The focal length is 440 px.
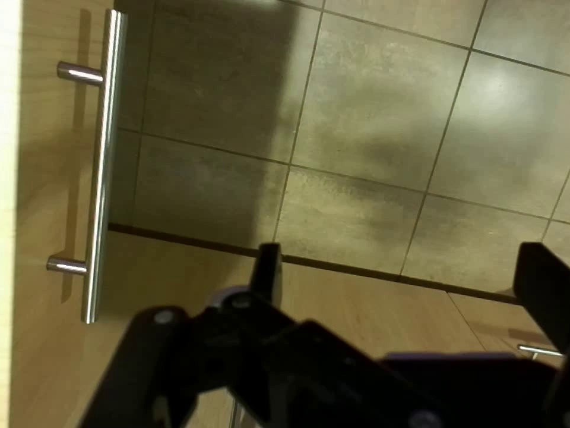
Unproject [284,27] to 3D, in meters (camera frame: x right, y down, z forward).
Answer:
(-0.001, -0.415, 0.974)

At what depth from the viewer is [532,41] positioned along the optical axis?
97.9 cm

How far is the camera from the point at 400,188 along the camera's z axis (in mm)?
1100

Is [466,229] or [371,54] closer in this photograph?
[371,54]

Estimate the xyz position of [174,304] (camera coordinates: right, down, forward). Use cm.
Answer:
(-19.5, 16.0, 79.1)

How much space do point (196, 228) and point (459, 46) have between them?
772mm

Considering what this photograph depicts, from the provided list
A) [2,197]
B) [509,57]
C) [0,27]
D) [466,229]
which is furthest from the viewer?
[466,229]

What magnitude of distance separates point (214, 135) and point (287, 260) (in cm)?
36.9

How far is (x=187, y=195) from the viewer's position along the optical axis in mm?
1095

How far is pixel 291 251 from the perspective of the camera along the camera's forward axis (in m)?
1.157

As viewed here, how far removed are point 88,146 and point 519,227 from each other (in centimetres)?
111.5

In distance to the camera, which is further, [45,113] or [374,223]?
[374,223]

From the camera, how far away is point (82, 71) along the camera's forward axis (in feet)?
0.889

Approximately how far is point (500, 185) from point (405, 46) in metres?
0.435

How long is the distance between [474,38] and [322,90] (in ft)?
1.218

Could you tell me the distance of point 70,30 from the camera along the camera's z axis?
10.74 inches

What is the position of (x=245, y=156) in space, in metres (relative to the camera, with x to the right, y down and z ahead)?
(-0.094, -0.139, 1.070)

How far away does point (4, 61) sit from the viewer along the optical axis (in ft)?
0.744

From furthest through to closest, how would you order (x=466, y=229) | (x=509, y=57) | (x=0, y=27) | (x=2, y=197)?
(x=466, y=229), (x=509, y=57), (x=2, y=197), (x=0, y=27)

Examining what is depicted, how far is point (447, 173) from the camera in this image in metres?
1.085

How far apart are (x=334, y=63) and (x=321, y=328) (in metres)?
0.984

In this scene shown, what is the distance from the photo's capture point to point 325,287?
0.982 m

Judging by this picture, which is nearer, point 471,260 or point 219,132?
point 219,132
